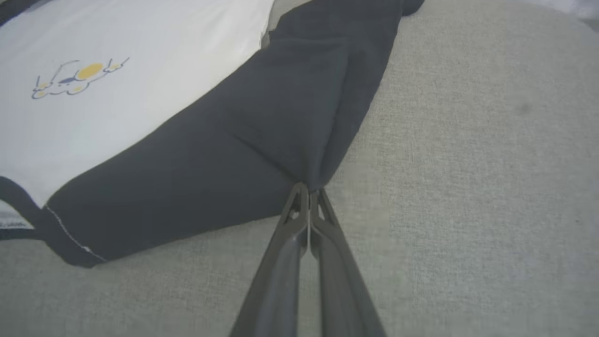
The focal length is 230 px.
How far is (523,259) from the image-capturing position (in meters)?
0.144

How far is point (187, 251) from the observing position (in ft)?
0.509

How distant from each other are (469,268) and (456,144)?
8.8cm

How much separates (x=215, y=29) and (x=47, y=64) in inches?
6.77

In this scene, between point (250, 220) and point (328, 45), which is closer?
point (250, 220)

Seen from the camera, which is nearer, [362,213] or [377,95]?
[362,213]

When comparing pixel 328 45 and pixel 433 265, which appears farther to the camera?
pixel 328 45

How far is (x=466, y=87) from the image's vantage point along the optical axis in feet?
0.629

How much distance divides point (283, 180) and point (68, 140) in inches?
7.13

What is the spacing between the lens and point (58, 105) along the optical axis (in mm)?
192

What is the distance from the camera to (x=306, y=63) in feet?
0.591

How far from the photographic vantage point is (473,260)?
0.144 meters

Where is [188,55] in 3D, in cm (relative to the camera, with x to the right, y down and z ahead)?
(-9.9, -10.1, 20.5)

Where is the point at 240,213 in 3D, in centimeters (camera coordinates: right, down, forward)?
(-3.7, 2.9, 15.0)

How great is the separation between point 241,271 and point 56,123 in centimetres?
20.0

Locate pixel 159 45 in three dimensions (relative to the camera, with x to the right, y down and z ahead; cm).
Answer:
(-13.0, -11.5, 21.2)

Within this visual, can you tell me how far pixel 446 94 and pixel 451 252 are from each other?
12.5 centimetres

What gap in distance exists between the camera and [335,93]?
0.552 feet

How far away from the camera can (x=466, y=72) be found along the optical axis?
0.648 feet

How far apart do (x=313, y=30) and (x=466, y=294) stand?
0.745ft

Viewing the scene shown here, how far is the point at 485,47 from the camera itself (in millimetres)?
210
